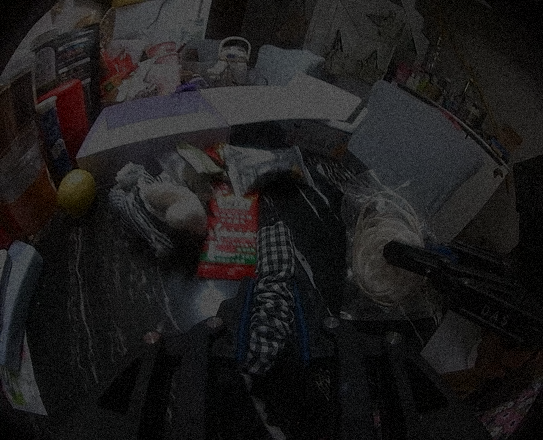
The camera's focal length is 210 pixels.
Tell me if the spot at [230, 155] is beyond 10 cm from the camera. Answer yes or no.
Yes
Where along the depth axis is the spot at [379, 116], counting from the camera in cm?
About 55.3 cm
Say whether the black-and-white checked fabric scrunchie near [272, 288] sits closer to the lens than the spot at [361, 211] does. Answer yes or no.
Yes
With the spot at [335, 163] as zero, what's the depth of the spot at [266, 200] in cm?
About -10.7 cm
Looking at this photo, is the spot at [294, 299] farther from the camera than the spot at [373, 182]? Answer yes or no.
No
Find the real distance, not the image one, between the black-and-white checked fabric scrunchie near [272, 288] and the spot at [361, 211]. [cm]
About 10.1 cm
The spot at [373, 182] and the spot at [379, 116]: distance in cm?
About 58.7 cm
